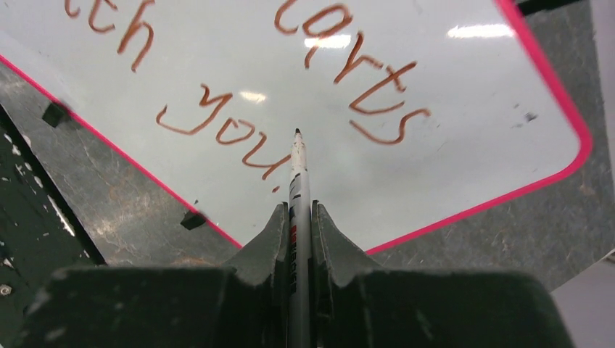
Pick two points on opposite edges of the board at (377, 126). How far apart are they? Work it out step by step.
Actual span ≈ 37.5 cm
Opposite edges: (87, 126), (585, 126)
Span in pixels = 585 - 87 = 498 px
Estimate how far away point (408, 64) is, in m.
0.19
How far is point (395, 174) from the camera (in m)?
0.23
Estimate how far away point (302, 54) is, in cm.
19.7
